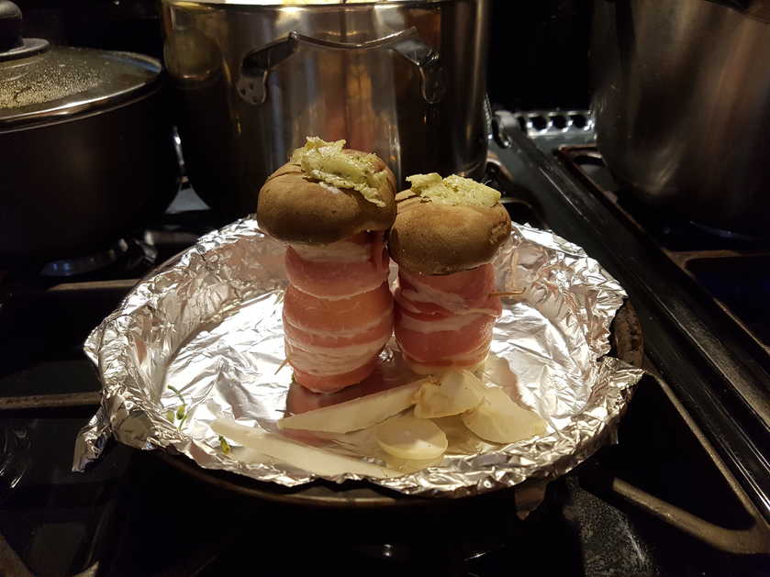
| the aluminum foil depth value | 42 cm |
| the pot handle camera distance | 43 cm |
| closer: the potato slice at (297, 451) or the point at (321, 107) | the potato slice at (297, 451) |
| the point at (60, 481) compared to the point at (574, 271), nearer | the point at (60, 481) |
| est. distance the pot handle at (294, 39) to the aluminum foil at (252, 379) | 18 cm |
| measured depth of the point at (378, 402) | 37 cm |
